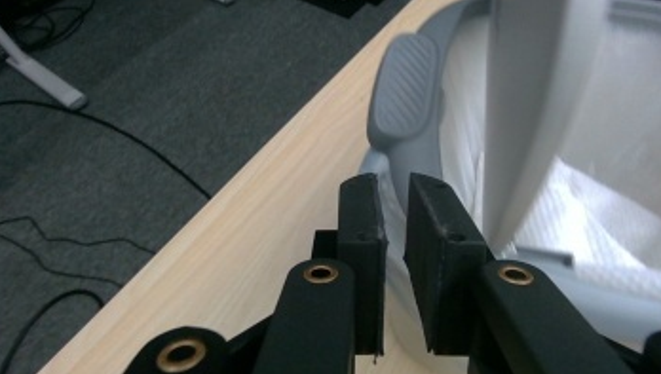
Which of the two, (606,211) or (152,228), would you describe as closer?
(606,211)

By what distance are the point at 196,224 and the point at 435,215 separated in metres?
0.397

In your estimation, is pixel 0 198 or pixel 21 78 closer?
pixel 0 198

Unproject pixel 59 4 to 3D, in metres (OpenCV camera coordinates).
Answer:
(-1.172, -0.793, 1.839)

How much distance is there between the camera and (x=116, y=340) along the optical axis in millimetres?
389

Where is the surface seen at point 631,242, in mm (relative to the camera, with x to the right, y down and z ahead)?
(177, 32, 231)

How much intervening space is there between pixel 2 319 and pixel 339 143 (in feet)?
3.751

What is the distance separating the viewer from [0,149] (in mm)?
1433

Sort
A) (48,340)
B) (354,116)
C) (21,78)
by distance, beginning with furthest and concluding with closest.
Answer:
(21,78) → (48,340) → (354,116)

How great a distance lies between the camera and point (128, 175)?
1329mm

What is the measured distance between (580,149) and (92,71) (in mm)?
1750

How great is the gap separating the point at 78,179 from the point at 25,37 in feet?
2.767

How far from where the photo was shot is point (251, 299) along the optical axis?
39.7 centimetres

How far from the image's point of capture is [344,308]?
6.3 centimetres

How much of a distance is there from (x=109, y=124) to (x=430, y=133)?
4.975ft

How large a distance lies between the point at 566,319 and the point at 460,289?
0.021 m

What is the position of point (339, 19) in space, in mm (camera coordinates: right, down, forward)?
(36, -673, 1647)

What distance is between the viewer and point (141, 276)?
0.419m

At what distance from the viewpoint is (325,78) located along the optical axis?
1481 millimetres

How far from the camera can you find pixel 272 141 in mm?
496

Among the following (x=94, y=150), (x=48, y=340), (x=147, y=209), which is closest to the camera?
(x=48, y=340)

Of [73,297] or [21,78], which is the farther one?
[21,78]

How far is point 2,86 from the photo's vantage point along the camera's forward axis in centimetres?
159.1
